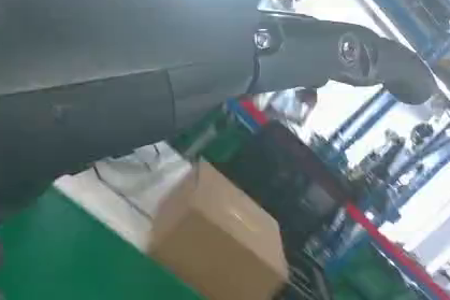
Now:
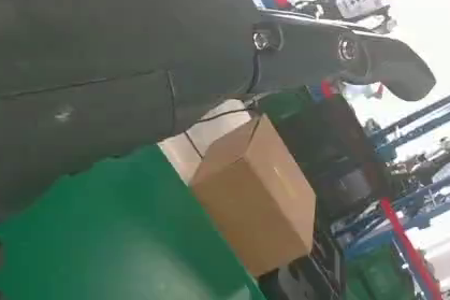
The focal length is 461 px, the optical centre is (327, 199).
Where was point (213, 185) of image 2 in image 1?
[170, 244]
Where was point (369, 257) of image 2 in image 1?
[353, 265]
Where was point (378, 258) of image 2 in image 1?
[361, 263]
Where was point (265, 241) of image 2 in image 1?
[240, 282]
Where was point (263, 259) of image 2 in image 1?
out of view
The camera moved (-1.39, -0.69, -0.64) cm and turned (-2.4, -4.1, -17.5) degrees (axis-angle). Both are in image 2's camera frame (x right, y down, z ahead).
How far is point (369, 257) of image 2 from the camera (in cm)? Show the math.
In image 1: (353, 265)
Lens distortion: small
Corrected for the turn = (353, 265) rotated by (2.4, 4.1, 17.5) degrees = (367, 256)
Shift in x = 367 - 369 = -2 px, too small to triangulate
Depth by eye ≈ 261.0 cm
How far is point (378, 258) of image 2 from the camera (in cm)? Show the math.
In image 1: (361, 263)
Lens distortion: small
Corrected for the turn = (361, 263) rotated by (2.4, 4.1, 17.5) degrees = (376, 256)
Shift in x = 376 - 378 = -2 px, too small to triangulate
Depth by eye ≈ 260.5 cm
